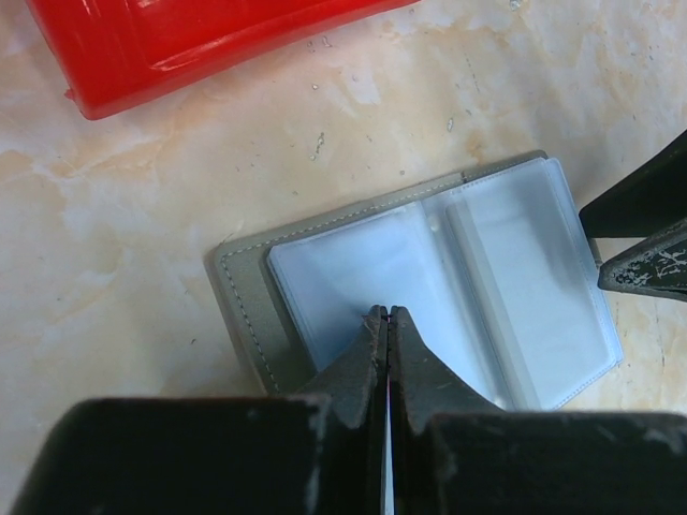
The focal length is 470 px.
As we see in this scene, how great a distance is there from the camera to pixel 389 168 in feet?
0.560

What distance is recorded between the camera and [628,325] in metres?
0.220

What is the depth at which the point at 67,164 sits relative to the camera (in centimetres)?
12.7

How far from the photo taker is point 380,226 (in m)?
0.160

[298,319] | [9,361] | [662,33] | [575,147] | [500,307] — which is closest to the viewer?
[9,361]

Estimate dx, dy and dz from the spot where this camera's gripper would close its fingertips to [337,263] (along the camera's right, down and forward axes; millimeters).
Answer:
(-16, -17, 3)

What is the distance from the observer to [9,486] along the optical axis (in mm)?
112

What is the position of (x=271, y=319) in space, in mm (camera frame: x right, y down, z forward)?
(-21, 19, 142)

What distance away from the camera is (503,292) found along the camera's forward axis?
17.2cm

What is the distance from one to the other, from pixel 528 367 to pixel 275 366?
0.098 meters

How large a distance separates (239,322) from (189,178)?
0.044 m

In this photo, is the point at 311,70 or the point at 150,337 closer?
the point at 150,337

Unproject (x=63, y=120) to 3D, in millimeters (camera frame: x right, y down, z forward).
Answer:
(-73, -36, 128)

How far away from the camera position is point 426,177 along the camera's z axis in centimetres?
17.8

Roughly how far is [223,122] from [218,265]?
0.044 meters

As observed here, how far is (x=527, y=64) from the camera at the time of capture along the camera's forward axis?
21.6cm

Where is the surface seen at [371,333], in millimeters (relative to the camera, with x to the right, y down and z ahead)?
(8, 20, 120)

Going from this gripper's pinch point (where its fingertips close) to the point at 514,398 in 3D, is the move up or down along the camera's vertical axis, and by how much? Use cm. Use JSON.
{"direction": "down", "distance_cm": 3.4}

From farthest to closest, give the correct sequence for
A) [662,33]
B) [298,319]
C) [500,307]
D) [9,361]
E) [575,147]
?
[662,33] → [575,147] → [500,307] → [298,319] → [9,361]

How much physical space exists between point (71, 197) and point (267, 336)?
0.063m

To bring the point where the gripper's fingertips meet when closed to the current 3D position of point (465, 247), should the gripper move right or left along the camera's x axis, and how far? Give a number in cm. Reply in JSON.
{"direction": "right", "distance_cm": 3.1}

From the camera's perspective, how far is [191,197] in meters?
0.139

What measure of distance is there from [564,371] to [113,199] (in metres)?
0.169

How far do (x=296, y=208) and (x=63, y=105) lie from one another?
68mm

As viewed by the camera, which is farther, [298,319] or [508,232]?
[508,232]

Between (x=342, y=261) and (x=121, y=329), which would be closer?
(x=121, y=329)

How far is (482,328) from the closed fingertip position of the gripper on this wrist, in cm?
4.4
